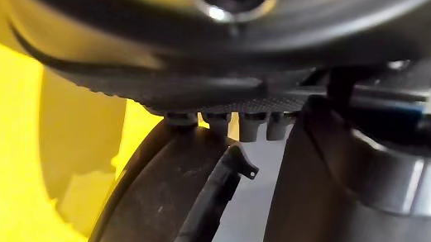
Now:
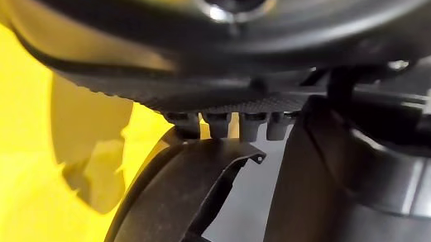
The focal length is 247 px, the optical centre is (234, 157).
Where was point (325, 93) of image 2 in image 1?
on the gripper
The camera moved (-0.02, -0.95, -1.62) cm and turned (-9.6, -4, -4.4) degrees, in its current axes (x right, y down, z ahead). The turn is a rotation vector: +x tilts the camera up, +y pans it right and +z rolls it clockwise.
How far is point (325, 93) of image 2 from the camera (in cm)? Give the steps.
Match in image 1: it moves with the camera, so can't triangulate
Depth by eye ≈ 6.7 cm
